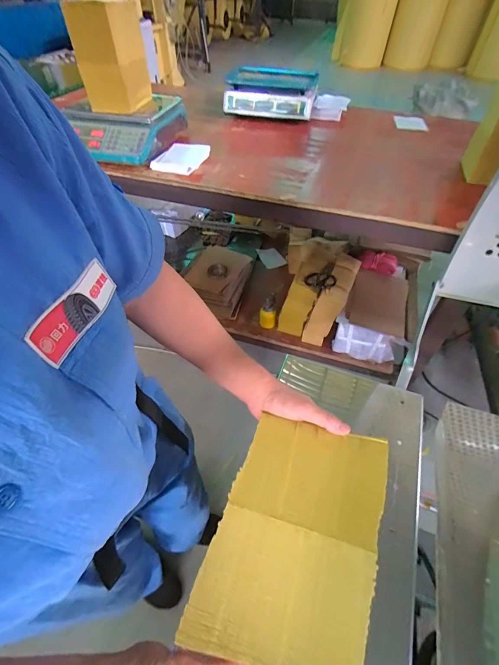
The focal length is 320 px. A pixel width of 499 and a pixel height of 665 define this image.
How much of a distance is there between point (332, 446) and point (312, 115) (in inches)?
46.26

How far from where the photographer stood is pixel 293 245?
130.6 cm

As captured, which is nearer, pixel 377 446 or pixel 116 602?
pixel 377 446

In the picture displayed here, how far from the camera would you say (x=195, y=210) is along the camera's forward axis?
63.05 inches

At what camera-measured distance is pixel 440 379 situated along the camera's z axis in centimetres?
159.4

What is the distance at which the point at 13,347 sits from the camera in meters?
0.17

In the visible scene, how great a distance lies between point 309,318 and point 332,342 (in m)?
0.12

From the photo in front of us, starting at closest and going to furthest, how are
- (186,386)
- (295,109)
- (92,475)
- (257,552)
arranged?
(92,475)
(257,552)
(295,109)
(186,386)

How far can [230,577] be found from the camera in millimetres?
313

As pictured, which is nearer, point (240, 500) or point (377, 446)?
point (240, 500)

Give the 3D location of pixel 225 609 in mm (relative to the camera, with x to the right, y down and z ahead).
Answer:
(-22, 258, 296)

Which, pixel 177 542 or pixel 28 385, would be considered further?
pixel 177 542

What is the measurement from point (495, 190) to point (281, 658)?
2.134 feet

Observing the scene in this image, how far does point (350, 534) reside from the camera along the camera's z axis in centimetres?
33.5

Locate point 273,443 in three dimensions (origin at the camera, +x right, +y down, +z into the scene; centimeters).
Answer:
(3.0, 14.0, 39.9)

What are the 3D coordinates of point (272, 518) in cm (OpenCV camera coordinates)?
(2.4, 20.0, 34.2)

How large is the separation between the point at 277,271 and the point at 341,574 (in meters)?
1.22

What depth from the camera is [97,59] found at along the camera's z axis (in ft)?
2.56

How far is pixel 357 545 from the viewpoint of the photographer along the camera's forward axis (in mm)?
327

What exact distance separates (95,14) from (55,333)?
922mm

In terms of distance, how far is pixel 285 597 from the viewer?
0.30 m

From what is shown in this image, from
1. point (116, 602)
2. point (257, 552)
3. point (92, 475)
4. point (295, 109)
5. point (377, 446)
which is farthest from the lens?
point (295, 109)

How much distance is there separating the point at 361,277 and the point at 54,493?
1100 mm
